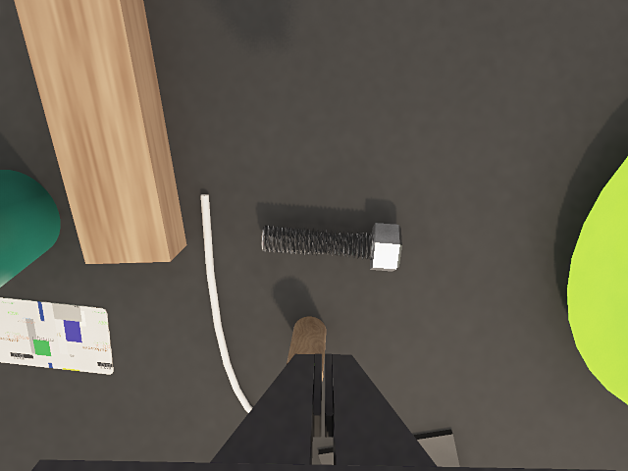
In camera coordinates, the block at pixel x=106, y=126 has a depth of twenty-one centimetres.
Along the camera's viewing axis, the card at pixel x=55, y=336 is twenty-eight centimetres out.
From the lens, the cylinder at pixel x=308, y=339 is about twenty-four centimetres away.
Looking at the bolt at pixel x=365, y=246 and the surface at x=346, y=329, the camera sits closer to the bolt at pixel x=365, y=246.
